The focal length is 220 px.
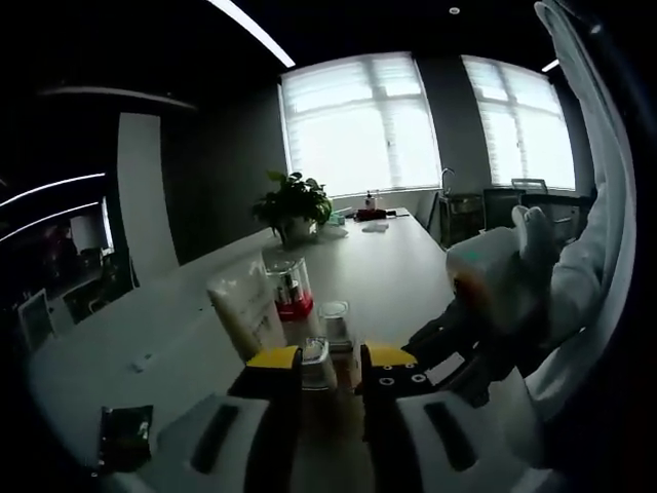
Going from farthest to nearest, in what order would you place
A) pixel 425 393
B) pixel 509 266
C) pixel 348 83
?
pixel 348 83 → pixel 509 266 → pixel 425 393

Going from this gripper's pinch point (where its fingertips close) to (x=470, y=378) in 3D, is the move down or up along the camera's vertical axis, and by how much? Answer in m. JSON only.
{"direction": "down", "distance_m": 0.038}

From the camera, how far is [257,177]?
2.477 metres

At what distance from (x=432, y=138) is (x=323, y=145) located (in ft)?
4.205

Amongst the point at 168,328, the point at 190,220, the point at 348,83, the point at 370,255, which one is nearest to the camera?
the point at 168,328

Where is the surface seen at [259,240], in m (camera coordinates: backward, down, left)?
(-1.253, -0.034, 0.441)

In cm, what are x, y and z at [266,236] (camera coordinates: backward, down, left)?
(-134.2, -6.3, 42.3)

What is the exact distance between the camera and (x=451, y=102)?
5.891 feet

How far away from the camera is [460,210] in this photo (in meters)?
1.944

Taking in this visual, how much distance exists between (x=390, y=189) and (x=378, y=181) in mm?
169

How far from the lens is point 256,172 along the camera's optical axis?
2462 mm

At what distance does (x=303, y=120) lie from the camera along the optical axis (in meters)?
2.329

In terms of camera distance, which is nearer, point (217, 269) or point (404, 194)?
point (217, 269)

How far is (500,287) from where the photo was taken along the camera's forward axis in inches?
3.64

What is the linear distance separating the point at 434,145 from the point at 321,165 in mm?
1348

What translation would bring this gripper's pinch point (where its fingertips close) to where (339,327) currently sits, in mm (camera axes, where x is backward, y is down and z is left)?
(-54, 19, -9)

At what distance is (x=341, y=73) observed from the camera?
204.3 centimetres

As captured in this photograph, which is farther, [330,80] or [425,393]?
[330,80]

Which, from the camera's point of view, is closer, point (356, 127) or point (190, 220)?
point (356, 127)

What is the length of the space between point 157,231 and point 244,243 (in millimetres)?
1844

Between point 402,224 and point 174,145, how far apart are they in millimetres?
3370

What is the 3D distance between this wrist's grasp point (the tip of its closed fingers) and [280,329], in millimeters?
50

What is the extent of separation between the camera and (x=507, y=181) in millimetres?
1893

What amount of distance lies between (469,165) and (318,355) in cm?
259.8

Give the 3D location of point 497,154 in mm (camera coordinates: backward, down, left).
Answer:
(-1842, -1093, -1963)

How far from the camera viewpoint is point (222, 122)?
236.3 centimetres

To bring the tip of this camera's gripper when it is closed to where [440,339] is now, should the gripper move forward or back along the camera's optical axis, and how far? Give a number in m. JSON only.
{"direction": "forward", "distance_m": 0.028}
